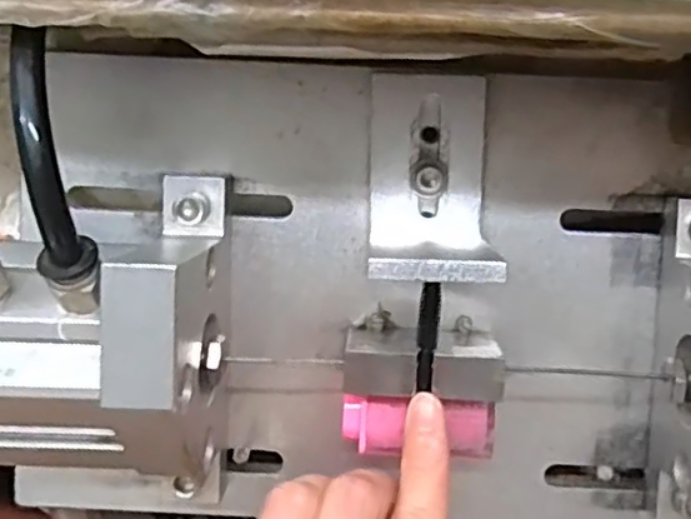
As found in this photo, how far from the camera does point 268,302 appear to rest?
0.872 ft

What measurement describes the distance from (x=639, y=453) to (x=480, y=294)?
78mm

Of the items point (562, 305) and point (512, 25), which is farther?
point (562, 305)

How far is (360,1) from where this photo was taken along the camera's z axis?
17.3 centimetres

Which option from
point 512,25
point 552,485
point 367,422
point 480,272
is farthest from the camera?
point 552,485

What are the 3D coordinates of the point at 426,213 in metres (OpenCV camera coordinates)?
(0.028, -0.016, 0.254)

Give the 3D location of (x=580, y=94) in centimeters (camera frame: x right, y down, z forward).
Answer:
(8.0, -5.6, 25.1)

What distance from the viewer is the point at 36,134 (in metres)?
0.188

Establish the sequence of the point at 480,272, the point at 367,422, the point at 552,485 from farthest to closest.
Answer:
the point at 552,485 > the point at 367,422 > the point at 480,272

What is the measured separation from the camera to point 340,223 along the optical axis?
259 mm

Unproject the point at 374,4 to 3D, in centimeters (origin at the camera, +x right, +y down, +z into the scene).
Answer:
(0.7, -6.0, 17.2)

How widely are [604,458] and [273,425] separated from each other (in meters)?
0.115

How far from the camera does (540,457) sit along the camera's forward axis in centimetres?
27.0

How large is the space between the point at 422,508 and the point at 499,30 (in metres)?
0.132

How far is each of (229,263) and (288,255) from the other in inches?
0.80

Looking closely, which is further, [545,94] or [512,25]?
[545,94]

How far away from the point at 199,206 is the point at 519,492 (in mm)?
148

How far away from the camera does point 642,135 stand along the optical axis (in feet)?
0.814

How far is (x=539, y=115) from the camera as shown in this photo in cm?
25.3

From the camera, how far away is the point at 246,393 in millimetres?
271

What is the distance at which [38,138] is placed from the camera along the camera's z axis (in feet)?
0.618

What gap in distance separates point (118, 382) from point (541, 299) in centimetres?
14.0

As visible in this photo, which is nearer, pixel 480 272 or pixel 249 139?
pixel 480 272
